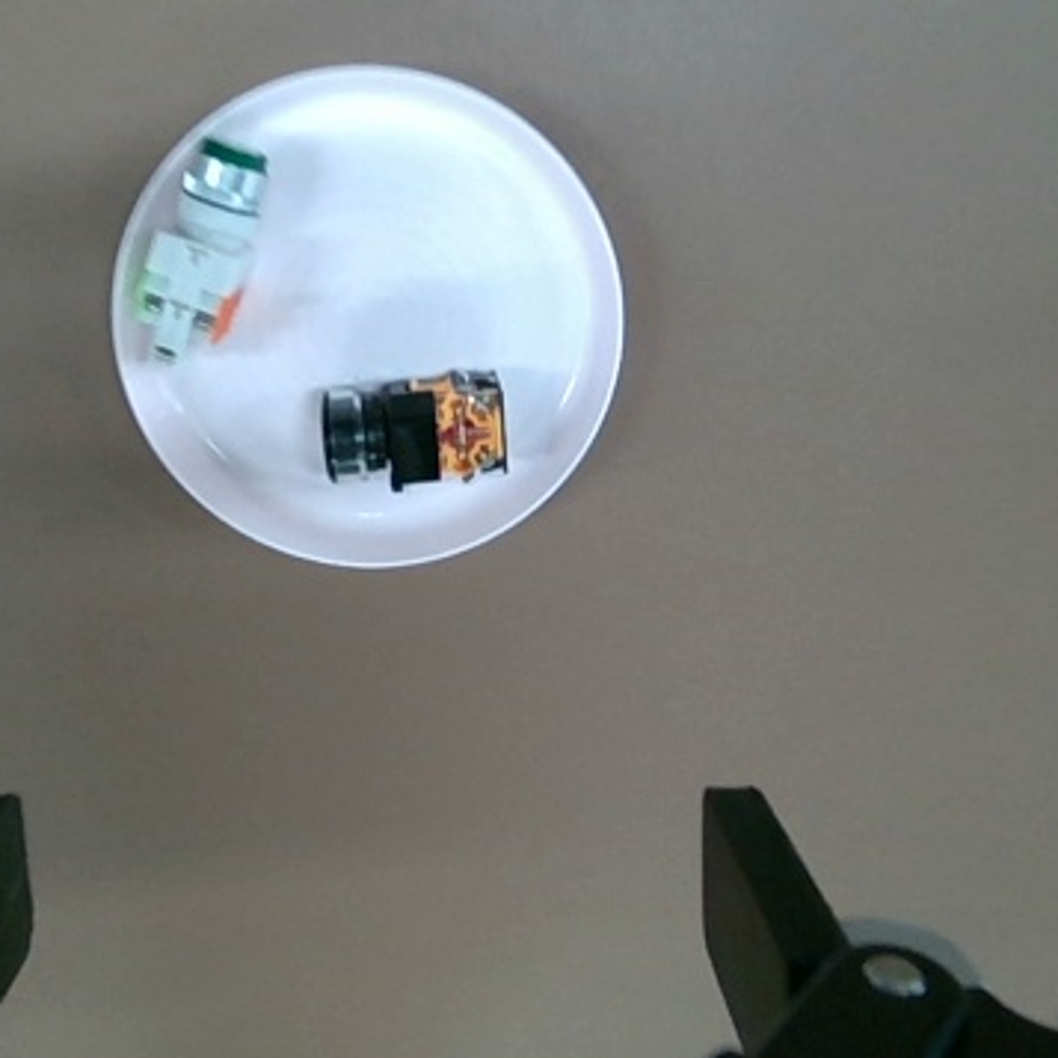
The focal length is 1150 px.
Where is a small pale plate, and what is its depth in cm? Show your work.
Pixel: (437, 241)
Edge pixels: (114, 317), (620, 317)
Size in pixels = 620 - 114 = 506 px
True size ≈ 18.4 cm
Distance = focal length × true size / size in pixels = 1150 × 18.4 / 506 = 41.8 cm
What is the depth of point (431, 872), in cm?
49.9
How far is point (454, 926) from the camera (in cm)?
50.6
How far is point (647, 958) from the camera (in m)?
0.51
